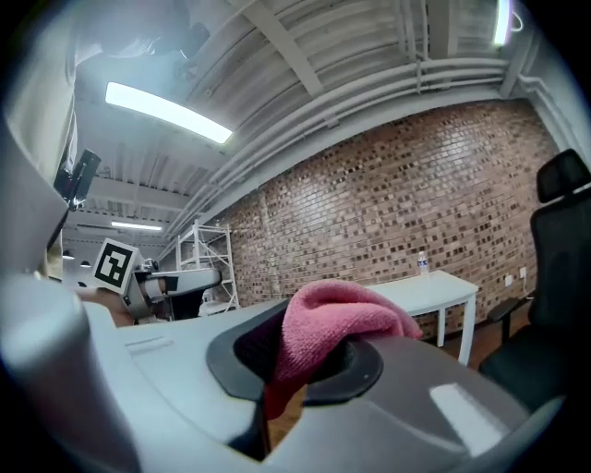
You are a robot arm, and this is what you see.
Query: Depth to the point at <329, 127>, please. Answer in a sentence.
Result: The distance from the camera to the point at <329, 127> is 146.2 cm.
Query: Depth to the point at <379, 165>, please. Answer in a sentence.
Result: The distance from the camera to the point at <379, 165> is 118.7 cm.
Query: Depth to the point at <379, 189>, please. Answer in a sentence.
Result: The distance from the camera to the point at <379, 189> is 118.1 cm.
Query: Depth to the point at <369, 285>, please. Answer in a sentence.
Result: The distance from the camera to the point at <369, 285> is 116.8 cm.
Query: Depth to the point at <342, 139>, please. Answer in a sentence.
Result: The distance from the camera to the point at <342, 139> is 138.6 cm.
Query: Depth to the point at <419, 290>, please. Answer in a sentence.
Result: The distance from the camera to the point at <419, 290> is 70.3 cm.
